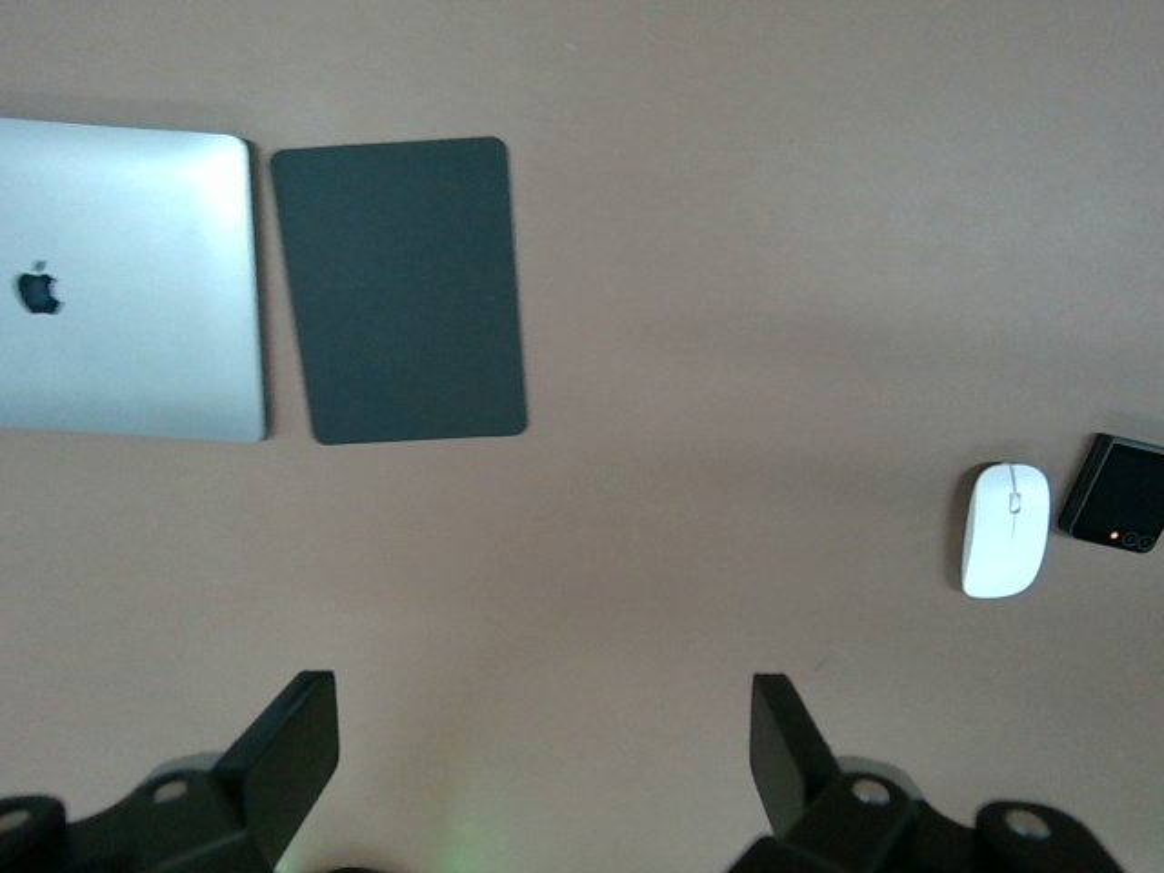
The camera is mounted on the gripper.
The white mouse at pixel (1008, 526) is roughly 6 centimeters across.
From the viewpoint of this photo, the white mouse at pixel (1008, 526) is 53 centimeters away.
